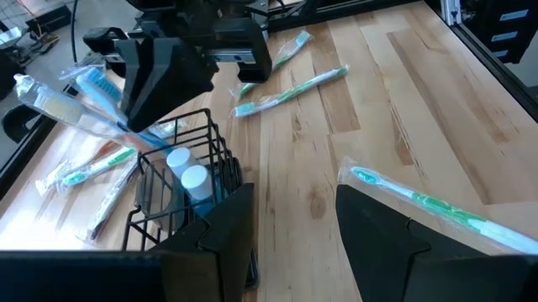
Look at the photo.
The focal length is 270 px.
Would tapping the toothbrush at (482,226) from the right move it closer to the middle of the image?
yes
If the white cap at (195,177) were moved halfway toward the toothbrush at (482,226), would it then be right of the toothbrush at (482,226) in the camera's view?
no
